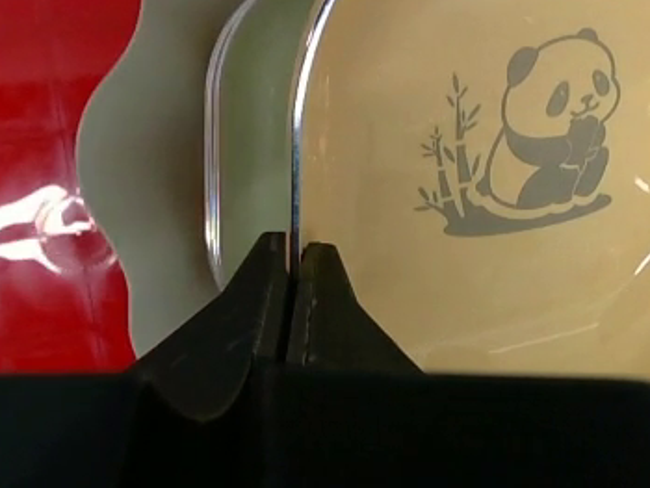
the point at column 324, row 295-to-yellow plate seen at column 608, row 91 depth gap: 6.3 centimetres
the point at column 515, row 355 camera range: 19.4 centimetres
depth of the point at column 47, row 347: 29.6 centimetres
the point at column 368, row 277 distance from lens: 17.2 centimetres
